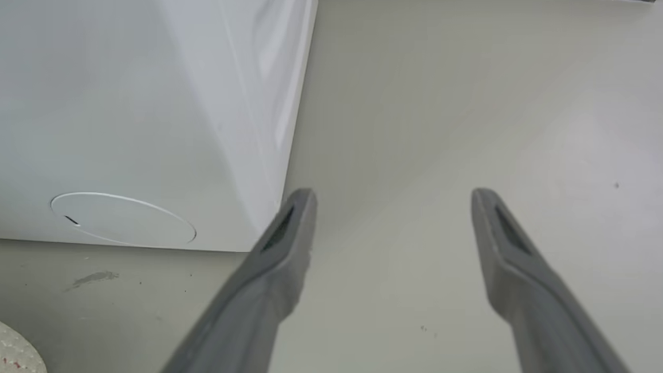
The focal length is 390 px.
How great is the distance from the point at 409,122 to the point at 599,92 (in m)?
0.32

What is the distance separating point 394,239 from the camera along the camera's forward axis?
0.45 m

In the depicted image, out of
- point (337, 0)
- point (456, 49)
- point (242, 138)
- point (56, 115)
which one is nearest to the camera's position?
point (56, 115)

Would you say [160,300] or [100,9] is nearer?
[100,9]

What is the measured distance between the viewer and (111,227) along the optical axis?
386mm

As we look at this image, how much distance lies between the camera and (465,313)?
39.5 cm

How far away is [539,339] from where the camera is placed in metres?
0.07

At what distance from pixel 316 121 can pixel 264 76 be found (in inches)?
8.37

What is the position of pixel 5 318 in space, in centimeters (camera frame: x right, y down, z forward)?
(-31.6, 12.8, 41.7)

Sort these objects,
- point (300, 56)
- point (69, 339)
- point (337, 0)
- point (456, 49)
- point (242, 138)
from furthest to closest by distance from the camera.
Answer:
point (337, 0), point (456, 49), point (300, 56), point (69, 339), point (242, 138)

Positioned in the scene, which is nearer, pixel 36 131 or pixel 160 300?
pixel 36 131

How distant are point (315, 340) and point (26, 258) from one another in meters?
0.32

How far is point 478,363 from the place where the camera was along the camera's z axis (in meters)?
0.37

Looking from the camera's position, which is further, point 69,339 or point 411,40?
point 411,40

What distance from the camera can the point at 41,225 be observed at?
0.39m

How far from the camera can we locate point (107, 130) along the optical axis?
0.855 feet

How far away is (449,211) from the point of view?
1.520 feet

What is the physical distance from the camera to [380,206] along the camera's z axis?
1.554 feet

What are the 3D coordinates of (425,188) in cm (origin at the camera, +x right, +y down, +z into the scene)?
(11.8, 0.2, 48.4)

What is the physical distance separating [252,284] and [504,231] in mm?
58

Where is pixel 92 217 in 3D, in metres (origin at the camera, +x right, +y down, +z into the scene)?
(-0.206, 0.026, 0.370)

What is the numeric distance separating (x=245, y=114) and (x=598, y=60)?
2.040 feet

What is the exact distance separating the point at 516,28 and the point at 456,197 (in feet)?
1.28
